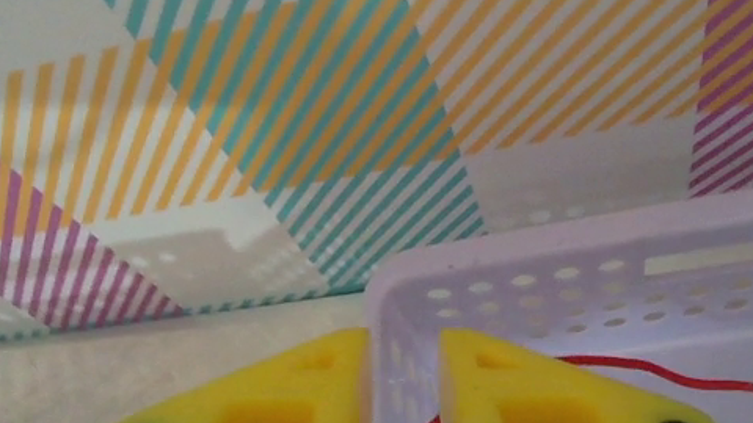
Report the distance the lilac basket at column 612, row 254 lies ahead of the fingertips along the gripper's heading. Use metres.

0.093 metres.

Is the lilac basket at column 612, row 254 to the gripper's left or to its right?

Right.

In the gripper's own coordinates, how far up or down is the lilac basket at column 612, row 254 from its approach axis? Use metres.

0.051 metres down.

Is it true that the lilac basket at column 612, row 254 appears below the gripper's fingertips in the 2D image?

No.

